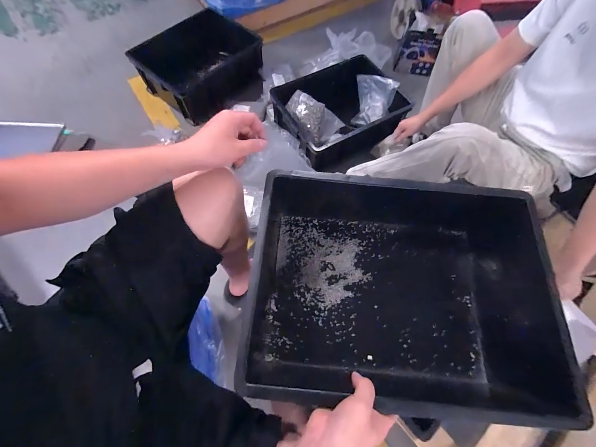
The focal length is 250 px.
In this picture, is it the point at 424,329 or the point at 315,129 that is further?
the point at 315,129

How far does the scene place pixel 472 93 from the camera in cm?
80.9

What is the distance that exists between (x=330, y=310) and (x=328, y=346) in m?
0.068

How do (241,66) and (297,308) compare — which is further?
(241,66)

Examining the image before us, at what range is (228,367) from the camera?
2.333ft

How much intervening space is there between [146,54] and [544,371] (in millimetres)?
1754

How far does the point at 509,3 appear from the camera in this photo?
1418 millimetres

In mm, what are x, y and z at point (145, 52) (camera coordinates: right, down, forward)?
(-728, -815, 1207)

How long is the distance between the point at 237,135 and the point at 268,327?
0.371 m

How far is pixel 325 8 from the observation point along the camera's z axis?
1.540 meters

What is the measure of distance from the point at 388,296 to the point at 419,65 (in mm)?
1303

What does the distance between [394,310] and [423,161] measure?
1.330 feet

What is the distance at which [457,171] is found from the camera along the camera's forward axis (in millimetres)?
632

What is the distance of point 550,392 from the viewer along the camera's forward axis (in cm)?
42.4

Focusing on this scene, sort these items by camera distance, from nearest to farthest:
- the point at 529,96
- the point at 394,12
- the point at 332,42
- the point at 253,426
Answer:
the point at 253,426 → the point at 529,96 → the point at 332,42 → the point at 394,12

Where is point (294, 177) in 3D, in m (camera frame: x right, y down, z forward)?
(-0.007, -0.082, 0.453)

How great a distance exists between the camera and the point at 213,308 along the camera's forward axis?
81.7cm

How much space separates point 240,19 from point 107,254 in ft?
5.906

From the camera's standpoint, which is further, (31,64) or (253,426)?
(31,64)

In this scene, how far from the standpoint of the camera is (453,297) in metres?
0.541

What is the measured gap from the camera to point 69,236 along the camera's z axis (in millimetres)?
868

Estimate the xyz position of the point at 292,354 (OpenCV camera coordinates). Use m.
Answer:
(-0.011, 0.261, 0.501)

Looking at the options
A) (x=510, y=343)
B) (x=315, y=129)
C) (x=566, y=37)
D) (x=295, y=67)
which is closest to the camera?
(x=510, y=343)
